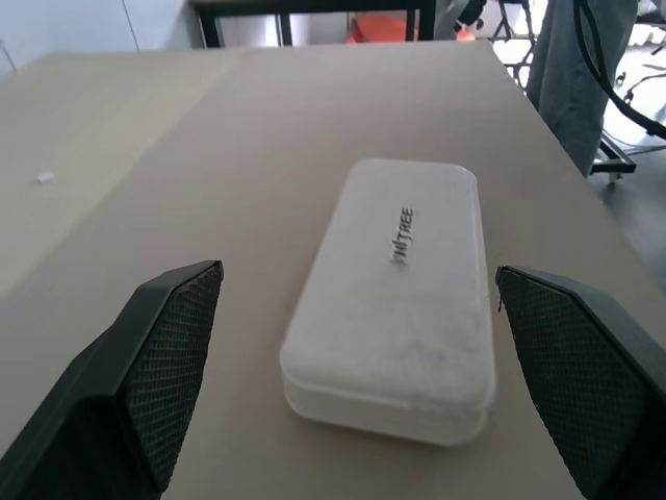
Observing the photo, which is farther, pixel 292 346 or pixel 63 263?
pixel 63 263

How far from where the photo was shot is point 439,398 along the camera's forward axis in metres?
0.136

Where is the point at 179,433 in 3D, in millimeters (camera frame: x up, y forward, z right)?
(-33, 73, -27)

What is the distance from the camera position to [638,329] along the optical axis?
6.6cm

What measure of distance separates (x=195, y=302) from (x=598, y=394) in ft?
0.243

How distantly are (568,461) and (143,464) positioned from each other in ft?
0.236

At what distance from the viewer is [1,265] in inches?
10.77

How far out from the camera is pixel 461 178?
0.251 m

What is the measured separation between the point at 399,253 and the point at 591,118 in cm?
112.3

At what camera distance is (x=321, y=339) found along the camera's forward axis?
0.502ft

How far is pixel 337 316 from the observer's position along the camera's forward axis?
162 mm

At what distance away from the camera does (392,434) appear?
147mm

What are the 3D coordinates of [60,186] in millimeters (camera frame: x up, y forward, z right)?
(57, 359, -240)

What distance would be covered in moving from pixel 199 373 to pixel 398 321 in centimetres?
9.1

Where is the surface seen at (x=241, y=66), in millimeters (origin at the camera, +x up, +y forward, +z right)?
(281, 618, -138)

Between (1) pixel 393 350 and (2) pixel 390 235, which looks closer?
(1) pixel 393 350

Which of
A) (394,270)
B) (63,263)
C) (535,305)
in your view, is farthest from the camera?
(63,263)

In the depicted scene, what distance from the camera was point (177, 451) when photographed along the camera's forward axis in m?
0.072

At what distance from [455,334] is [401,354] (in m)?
0.022

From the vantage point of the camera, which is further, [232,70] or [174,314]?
[232,70]

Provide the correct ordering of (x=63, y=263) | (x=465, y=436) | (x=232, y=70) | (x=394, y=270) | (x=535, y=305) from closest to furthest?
1. (x=535, y=305)
2. (x=465, y=436)
3. (x=394, y=270)
4. (x=63, y=263)
5. (x=232, y=70)

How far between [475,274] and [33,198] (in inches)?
14.28

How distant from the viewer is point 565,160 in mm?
326
